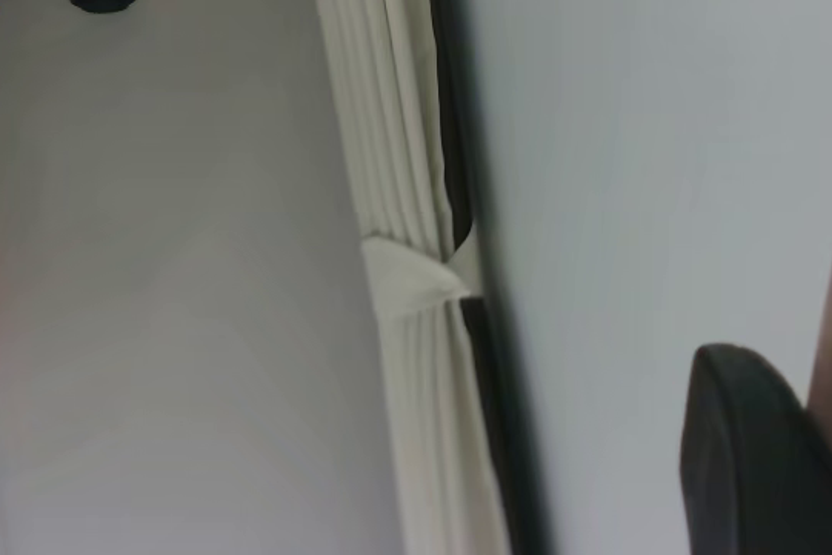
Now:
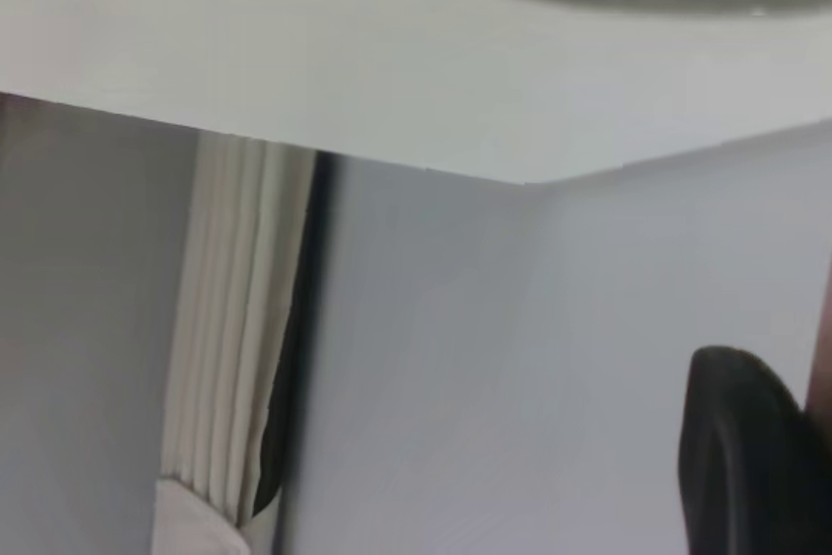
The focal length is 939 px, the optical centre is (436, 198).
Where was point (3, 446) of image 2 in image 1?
[222, 244]
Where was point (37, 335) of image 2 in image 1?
[220, 142]
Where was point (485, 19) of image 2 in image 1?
out of view
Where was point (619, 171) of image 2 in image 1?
out of view
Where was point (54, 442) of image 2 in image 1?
[264, 231]
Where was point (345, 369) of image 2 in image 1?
[504, 83]
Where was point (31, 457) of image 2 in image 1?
[248, 249]
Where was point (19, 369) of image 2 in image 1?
[214, 175]
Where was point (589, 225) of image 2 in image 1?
out of view
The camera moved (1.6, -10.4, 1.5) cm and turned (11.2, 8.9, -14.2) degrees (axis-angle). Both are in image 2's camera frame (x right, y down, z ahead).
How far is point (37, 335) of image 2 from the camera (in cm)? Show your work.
Same point in image 1: (220, 142)
Lens distortion: small
Corrected for the turn = (220, 142) rotated by (-11.2, -8.9, 14.2) degrees = (58, 254)
Parallax in y = 254 − 335 = -81 px
Pixels from centre = 254 − 198 = 56 px
Depth = (focal length × move down − pixels from centre × move ahead) ÷ parallax = (939 × (-10.4) − 56 × 1.5) ÷ (-81) = (-9765.6 − 84) ÷ (-81) = -9849.6 ÷ (-81) = 121.6 cm
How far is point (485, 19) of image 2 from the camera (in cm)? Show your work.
Same point in image 1: out of view, so can't triangulate
Estimated depth ≈ 33.7 cm
